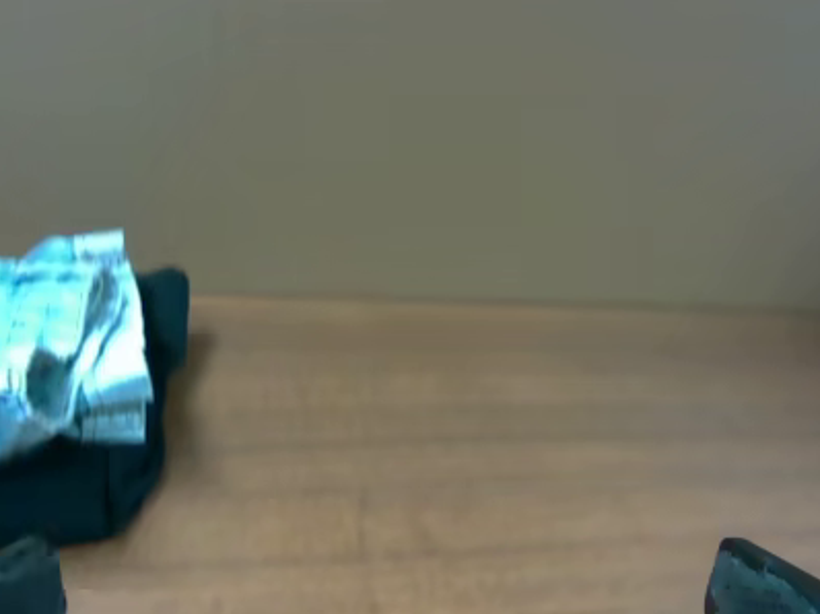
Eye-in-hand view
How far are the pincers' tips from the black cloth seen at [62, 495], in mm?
285 millimetres
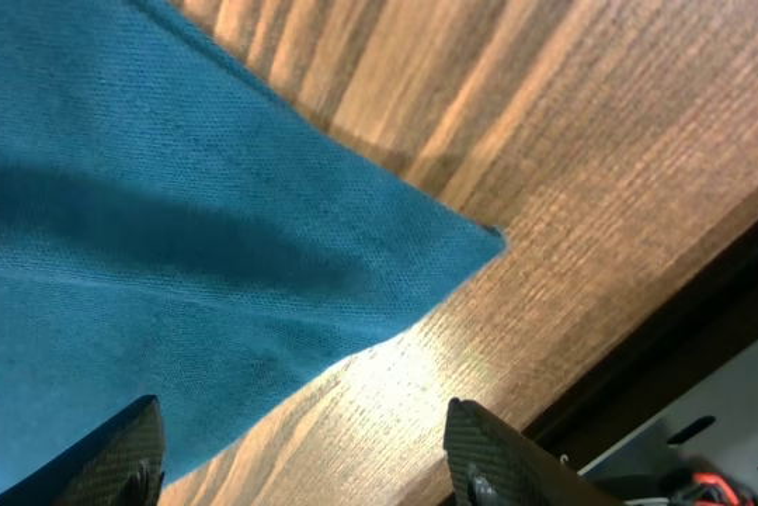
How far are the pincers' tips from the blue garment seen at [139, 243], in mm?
67 millimetres
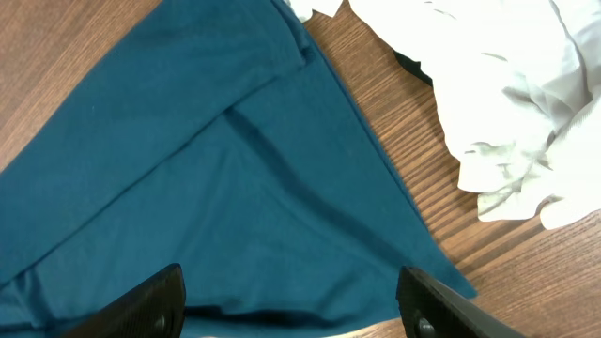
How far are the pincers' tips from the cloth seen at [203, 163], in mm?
228 millimetres
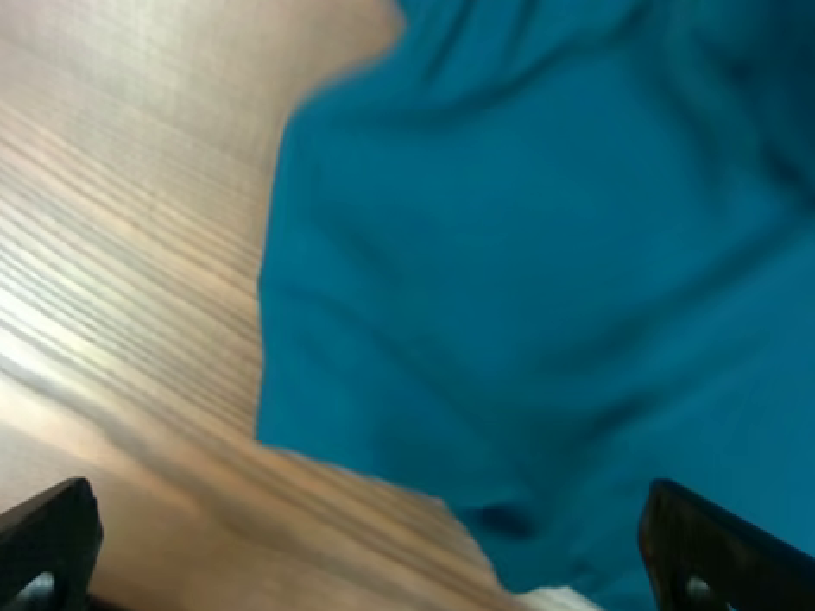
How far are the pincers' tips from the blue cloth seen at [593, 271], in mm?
225 millimetres
